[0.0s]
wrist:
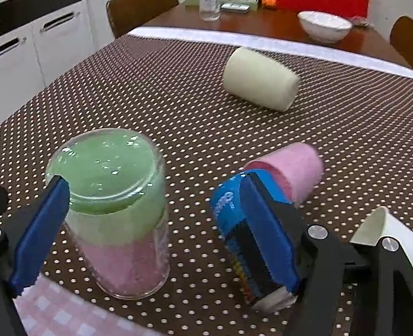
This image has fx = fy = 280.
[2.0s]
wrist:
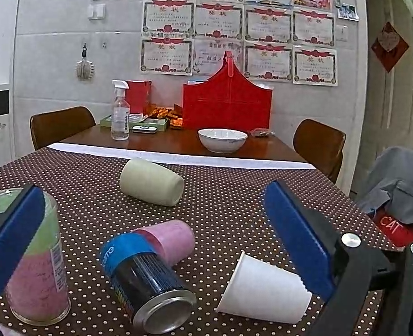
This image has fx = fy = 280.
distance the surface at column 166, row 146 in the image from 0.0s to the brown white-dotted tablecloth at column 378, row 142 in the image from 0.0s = 31.8 centimetres
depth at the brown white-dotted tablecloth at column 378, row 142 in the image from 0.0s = 36.9 centimetres
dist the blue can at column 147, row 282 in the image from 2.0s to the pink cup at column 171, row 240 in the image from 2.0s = 9.7 centimetres
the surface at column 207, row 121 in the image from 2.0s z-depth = 126.1 centimetres
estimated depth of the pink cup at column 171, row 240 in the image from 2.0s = 33.2 centimetres
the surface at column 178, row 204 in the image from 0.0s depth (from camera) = 29.3 centimetres
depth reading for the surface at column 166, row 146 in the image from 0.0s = 35.6 centimetres
